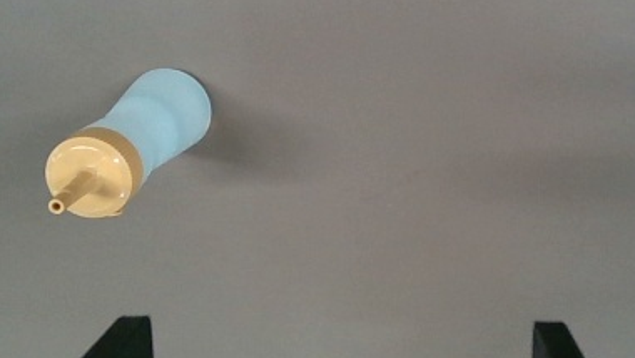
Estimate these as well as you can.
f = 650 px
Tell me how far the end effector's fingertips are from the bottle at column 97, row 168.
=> Approximately 10.9 in.
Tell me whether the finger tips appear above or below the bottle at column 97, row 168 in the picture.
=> Below.
